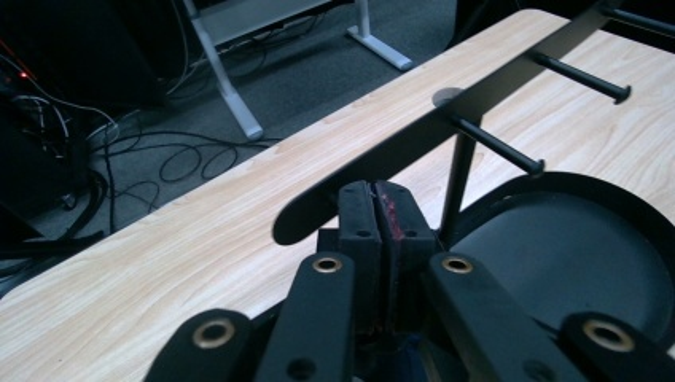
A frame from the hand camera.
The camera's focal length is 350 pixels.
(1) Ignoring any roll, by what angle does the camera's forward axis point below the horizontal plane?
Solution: ~51°
